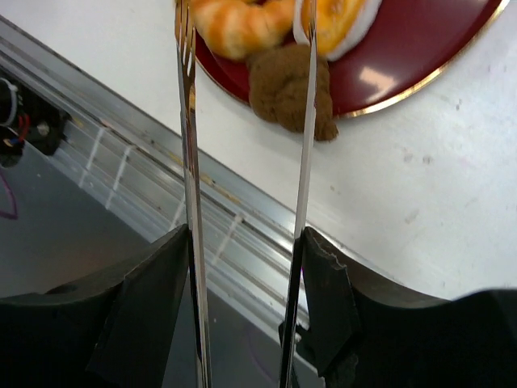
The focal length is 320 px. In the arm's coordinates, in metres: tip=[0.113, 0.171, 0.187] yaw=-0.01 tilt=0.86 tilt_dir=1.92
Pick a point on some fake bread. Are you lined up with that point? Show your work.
Fake bread: at (343, 20)
Going straight down, the gripper lands at: (321, 199)
Error right in the image ≈ 0.023 m
Error up in the image ≈ 0.149 m
Image right, in the arm's axes = (cos(yaw), sin(yaw)) = (cos(-0.01), sin(-0.01)) = (1.000, -0.010)
Image up, in the arm's axes = (-sin(yaw), cos(yaw)) = (0.010, 1.000)
Move = error right × image right + error up × image up = 0.023 × (1.000, -0.010) + 0.149 × (0.010, 1.000) = (0.024, 0.149) m
Target = tip + move = (0.113, 0.171) + (0.024, 0.149) = (0.137, 0.320) m
Distance to move = √(0.024² + 0.149²) = 0.151 m
Lined up (within 0.02 m)? 0.151 ≥ 0.02, so no
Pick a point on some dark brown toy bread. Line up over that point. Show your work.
Dark brown toy bread: at (279, 70)
Going straight down, the gripper lands at: (321, 199)
Error right in the image ≈ -0.022 m
Error up in the image ≈ 0.107 m
Image right, in the arm's axes = (cos(yaw), sin(yaw)) = (cos(-0.01), sin(-0.01)) = (1.000, -0.010)
Image up, in the arm's axes = (-sin(yaw), cos(yaw)) = (0.010, 1.000)
Move = error right × image right + error up × image up = -0.022 × (1.000, -0.010) + 0.107 × (0.010, 1.000) = (-0.021, 0.107) m
Target = tip + move = (0.113, 0.171) + (-0.021, 0.107) = (0.092, 0.278) m
Distance to move = √((-0.021)² + 0.107²) = 0.109 m
Lined up to begin with (within 0.02 m)? 0.109 ≥ 0.02, so no
